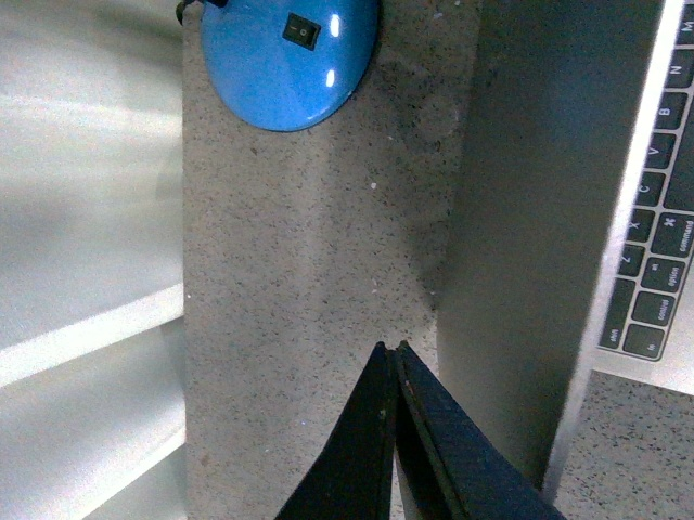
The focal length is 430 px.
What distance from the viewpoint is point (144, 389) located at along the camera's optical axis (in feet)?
1.291

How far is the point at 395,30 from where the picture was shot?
10.43 inches

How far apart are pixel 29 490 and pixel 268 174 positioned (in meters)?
0.282

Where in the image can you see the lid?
[521, 217]

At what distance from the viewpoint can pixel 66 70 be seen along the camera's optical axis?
0.271 metres

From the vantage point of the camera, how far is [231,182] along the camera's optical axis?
344 millimetres

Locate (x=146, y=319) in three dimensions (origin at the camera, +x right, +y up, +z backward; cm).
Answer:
(-16.8, -4.4, -36.2)

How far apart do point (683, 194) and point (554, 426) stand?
0.620ft

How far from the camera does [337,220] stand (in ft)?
1.008

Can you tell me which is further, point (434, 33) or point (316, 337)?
point (316, 337)

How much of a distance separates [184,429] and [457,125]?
1.243 ft

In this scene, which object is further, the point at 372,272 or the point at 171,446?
the point at 171,446

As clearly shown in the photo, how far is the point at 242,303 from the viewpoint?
0.363 metres

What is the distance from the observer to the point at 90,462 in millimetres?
342

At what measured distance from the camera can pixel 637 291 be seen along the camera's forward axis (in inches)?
8.98

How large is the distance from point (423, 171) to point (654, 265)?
136 millimetres

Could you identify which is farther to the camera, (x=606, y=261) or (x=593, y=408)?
(x=593, y=408)

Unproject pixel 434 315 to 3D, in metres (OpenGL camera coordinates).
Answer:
(0.058, -0.033, -0.289)
